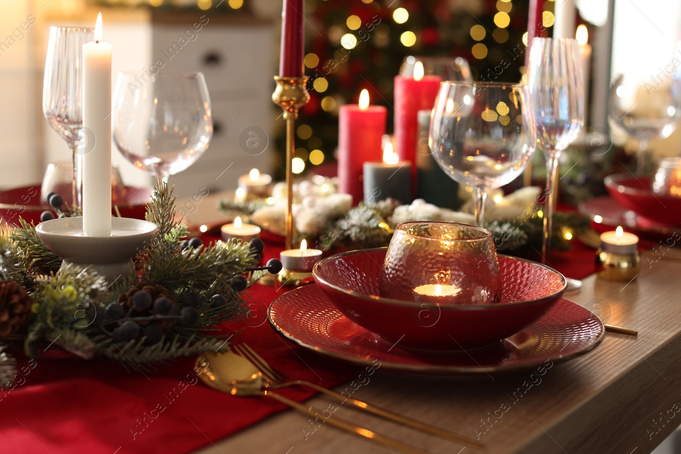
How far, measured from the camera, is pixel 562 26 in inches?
44.6

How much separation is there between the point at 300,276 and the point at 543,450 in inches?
14.7

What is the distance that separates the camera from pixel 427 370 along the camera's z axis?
499 millimetres

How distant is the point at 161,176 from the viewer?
0.91 meters

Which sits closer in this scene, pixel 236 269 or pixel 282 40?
pixel 236 269

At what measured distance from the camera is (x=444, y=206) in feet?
3.59

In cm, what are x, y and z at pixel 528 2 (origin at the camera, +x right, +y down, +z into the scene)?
(93, -112, 336)

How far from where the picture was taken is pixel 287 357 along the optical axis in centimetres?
58

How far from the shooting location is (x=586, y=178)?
135 centimetres

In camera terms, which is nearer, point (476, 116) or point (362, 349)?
point (362, 349)

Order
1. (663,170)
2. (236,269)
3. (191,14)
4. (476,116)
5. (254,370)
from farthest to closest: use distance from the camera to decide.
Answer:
(191,14) → (663,170) → (476,116) → (236,269) → (254,370)

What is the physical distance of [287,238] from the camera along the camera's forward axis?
85 cm

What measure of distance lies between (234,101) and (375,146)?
1.95 metres

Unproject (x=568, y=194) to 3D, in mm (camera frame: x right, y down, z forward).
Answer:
(446, -64, 1325)

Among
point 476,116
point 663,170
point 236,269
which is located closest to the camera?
point 236,269

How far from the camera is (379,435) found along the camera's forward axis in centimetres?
46

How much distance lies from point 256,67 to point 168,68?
1.46 feet

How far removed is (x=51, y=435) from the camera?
0.44 m

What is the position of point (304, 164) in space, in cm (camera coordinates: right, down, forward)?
(-17, -30, 319)

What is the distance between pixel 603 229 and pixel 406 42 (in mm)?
2284

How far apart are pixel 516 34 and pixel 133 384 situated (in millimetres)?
3251

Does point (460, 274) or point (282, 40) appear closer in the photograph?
point (460, 274)

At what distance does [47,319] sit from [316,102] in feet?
8.90
